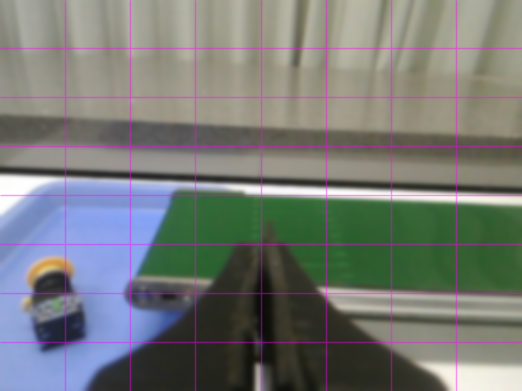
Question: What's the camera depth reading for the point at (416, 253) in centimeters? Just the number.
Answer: 34.6

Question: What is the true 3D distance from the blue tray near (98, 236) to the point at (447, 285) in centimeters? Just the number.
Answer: 36.7

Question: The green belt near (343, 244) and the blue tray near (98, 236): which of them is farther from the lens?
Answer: blue tray

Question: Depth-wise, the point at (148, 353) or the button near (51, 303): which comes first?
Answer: point at (148, 353)

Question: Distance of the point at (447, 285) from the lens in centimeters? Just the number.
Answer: 30.9

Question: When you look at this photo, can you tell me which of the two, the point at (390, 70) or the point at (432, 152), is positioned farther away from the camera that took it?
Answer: point at (390, 70)

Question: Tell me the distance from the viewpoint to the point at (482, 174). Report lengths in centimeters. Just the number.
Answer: 62.0

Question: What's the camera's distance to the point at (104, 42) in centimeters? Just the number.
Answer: 112.4

